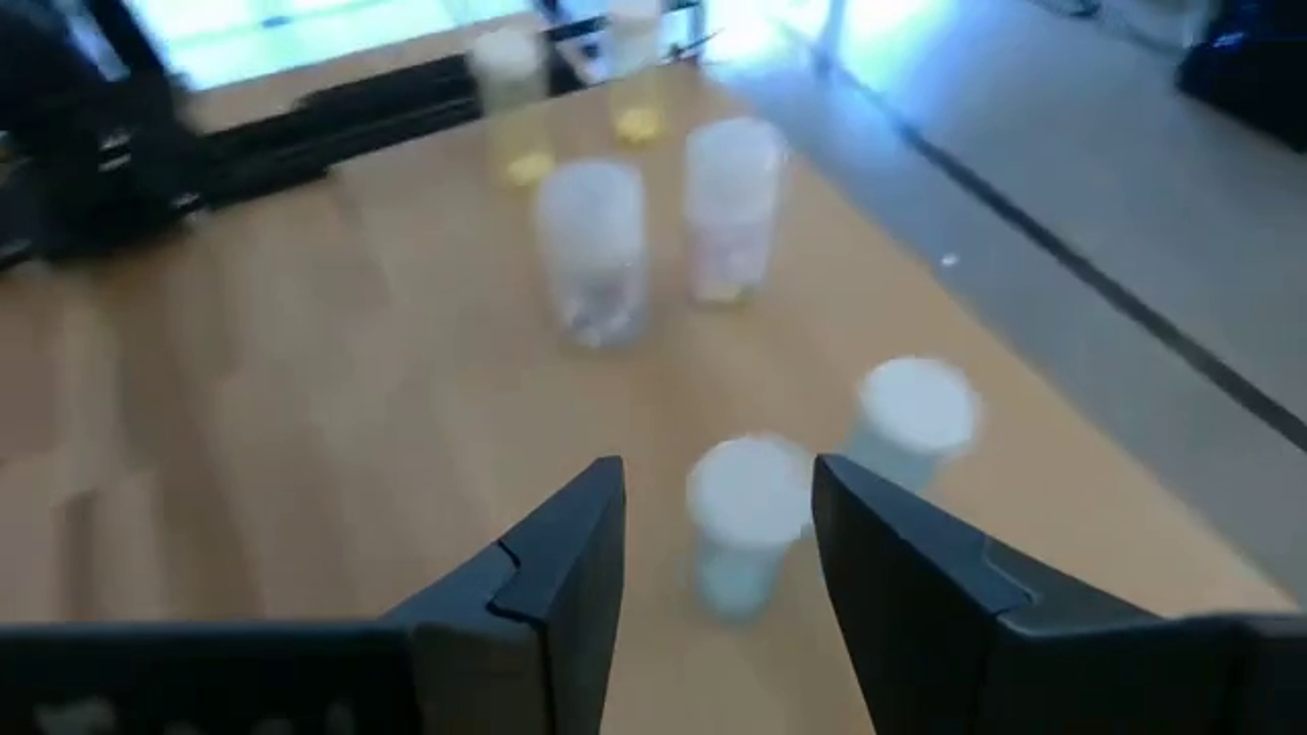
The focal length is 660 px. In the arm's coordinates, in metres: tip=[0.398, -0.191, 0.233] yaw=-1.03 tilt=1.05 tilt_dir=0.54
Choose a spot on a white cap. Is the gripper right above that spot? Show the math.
White cap: at (750, 478)
Going straight down, the gripper lands at: (705, 652)
Offset right in the picture ≈ 0.007 m
Offset up in the picture ≈ 0.018 m
Picture right, in the arm's axes = (cos(yaw), sin(yaw)) = (cos(-1.03), sin(-1.03)) = (0.515, -0.857)
Picture up, in the arm's axes = (-sin(yaw), cos(yaw)) = (0.857, 0.515)
Move = offset right · picture right + offset up · picture up = 0.007 · (0.515, -0.857) + 0.018 · (0.857, 0.515) = (0.019, 0.003) m
Target = tip + move = (0.398, -0.191) + (0.019, 0.003) = (0.417, -0.188) m
Length of the move = √(0.019² + 0.003²) = 0.019 m
Lined up (within 0.02 m)? 0.019 < 0.02, so yes
